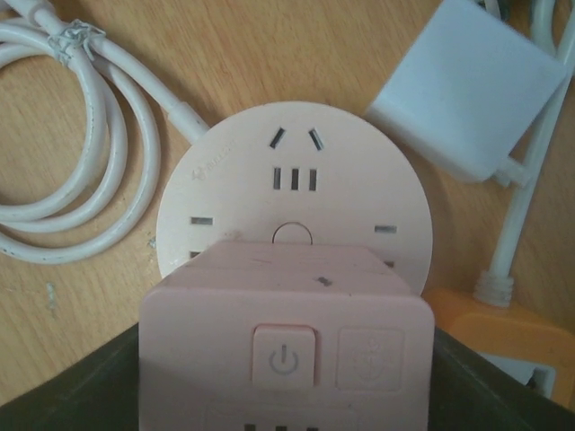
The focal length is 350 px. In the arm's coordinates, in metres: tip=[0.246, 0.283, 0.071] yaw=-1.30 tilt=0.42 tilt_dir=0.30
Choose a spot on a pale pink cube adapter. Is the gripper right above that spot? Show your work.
Pale pink cube adapter: at (286, 342)
Going straight down, the gripper lands at: (287, 337)
Gap right in the image: about 0.001 m
Gap up in the image: about 0.010 m
Image right, in the arm's axes = (cos(yaw), sin(yaw)) = (cos(-1.30), sin(-1.30)) = (0.267, -0.964)
Image up, in the arm's axes = (-sin(yaw), cos(yaw)) = (0.964, 0.267)
Move = gap right * image right + gap up * image up = 0.001 * (0.267, -0.964) + 0.010 * (0.964, 0.267) = (0.010, 0.002) m
Target = tip + move = (0.246, 0.283) + (0.010, 0.002) = (0.256, 0.285) m
Length of the move = sqrt(0.010^2 + 0.002^2) = 0.010 m
Lined up (within 0.02 m)? 0.010 < 0.02, so yes
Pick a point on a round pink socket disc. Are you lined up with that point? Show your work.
Round pink socket disc: at (296, 189)
Going straight down, the gripper lands at: (287, 337)
Gap right in the image: about 0.003 m
Gap up in the image: about 0.041 m
Image right, in the arm's axes = (cos(yaw), sin(yaw)) = (cos(-1.30), sin(-1.30)) = (0.267, -0.964)
Image up, in the arm's axes = (-sin(yaw), cos(yaw)) = (0.964, 0.267)
Move = gap right * image right + gap up * image up = 0.003 * (0.267, -0.964) + 0.041 * (0.964, 0.267) = (0.040, 0.008) m
Target = tip + move = (0.246, 0.283) + (0.040, 0.008) = (0.286, 0.291) m
Length of the move = sqrt(0.040^2 + 0.008^2) = 0.041 m
Lined up (within 0.02 m)? 0.041 >= 0.02, so no
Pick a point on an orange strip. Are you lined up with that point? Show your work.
Orange strip: at (504, 324)
Going straight down, the gripper lands at: (287, 337)
Gap right in the image: about 0.077 m
Gap up in the image: about -0.007 m (measured parallel to the ground, though from here the point appears above the landing spot)
Image right, in the arm's axes = (cos(yaw), sin(yaw)) = (cos(-1.30), sin(-1.30)) = (0.267, -0.964)
Image up, in the arm's axes = (-sin(yaw), cos(yaw)) = (0.964, 0.267)
Move = gap right * image right + gap up * image up = 0.077 * (0.267, -0.964) + (-0.007) * (0.964, 0.267) = (0.014, -0.076) m
Target = tip + move = (0.246, 0.283) + (0.014, -0.076) = (0.260, 0.207) m
Length of the move = sqrt(0.014^2 + (-0.076)^2) = 0.077 m
Lined up (within 0.02 m)? 0.077 >= 0.02, so no
